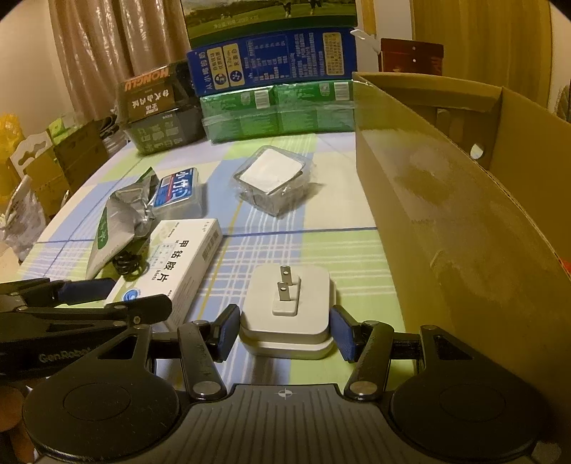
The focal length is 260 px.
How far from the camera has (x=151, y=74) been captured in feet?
1.225

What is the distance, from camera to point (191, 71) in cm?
36.9

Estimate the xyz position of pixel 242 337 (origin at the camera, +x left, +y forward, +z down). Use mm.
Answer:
(24, 148, 52)

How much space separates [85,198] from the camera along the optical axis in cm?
40.8

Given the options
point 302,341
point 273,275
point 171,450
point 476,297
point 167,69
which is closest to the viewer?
point 171,450

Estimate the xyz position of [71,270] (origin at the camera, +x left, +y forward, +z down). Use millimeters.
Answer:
(278, 267, 30)

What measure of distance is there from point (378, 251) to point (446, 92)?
20.7 cm

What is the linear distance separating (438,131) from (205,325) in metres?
0.124

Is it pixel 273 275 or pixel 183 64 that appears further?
pixel 183 64

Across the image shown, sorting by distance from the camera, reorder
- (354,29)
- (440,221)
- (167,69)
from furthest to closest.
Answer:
1. (167,69)
2. (354,29)
3. (440,221)

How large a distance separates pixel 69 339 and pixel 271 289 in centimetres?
11.2

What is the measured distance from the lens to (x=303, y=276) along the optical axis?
0.157 metres

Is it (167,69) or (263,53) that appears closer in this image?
(263,53)

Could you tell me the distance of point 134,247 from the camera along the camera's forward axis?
9.06 inches

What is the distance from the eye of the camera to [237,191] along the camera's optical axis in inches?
12.83

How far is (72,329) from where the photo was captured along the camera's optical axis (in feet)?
0.293

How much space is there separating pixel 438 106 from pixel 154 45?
5.051ft

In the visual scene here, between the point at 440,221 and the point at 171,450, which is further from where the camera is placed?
the point at 440,221

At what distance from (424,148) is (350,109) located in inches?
13.31

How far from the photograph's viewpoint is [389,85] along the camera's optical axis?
0.766 feet

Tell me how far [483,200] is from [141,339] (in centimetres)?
11.8

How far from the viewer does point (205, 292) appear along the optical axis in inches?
8.62

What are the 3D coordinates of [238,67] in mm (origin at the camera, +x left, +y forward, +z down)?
(74, 361, -292)
